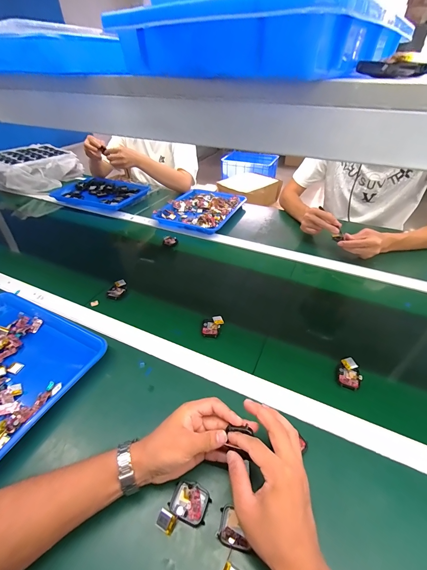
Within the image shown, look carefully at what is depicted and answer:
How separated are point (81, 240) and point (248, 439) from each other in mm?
1326

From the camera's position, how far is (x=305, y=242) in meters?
0.87

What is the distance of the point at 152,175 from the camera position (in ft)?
3.33

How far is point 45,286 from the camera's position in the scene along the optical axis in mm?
1432

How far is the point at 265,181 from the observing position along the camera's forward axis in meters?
2.47

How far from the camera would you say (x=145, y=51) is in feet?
0.78

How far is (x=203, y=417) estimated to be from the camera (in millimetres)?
354

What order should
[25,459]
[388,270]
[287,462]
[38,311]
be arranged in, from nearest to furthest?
[287,462] < [25,459] < [38,311] < [388,270]

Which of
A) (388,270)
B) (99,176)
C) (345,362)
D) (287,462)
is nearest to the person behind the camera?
(287,462)

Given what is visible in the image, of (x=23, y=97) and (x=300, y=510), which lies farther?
(x=23, y=97)

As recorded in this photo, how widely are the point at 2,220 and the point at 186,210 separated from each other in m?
0.93

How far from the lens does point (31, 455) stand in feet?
1.25

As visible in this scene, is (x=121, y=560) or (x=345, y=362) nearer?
(x=121, y=560)

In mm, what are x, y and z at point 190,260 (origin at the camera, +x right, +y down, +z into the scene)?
(-120, -132, 1411)

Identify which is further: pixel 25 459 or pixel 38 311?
pixel 38 311

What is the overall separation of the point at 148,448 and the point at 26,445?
0.20 m

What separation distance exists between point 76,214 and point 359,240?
114.2 centimetres

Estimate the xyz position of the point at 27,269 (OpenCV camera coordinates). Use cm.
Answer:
(-96.1, -8.0, 137.7)

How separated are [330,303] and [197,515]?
87.6 centimetres

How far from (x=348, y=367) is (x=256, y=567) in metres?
0.31

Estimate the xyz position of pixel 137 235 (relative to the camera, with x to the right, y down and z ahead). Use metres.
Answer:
(-0.334, -0.219, 1.173)

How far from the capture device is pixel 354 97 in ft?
0.67

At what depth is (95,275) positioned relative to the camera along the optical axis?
1480mm
